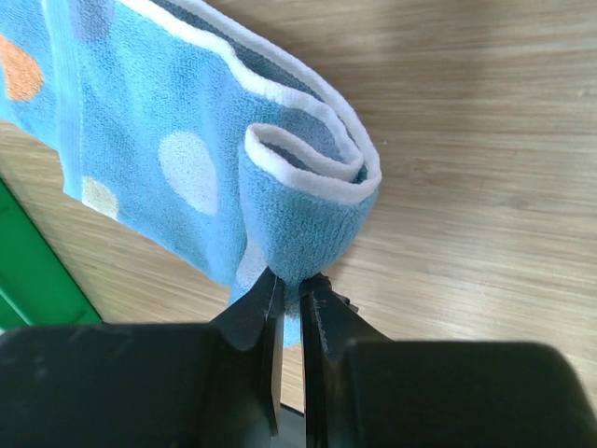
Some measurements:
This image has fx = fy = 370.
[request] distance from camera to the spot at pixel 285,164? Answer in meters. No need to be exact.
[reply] about 0.11 m
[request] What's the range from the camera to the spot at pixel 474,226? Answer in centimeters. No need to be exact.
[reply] about 14 cm
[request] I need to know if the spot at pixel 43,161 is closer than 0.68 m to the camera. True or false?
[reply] true
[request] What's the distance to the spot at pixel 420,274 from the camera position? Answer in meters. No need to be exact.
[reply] about 0.17 m
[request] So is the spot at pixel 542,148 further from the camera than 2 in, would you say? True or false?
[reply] true
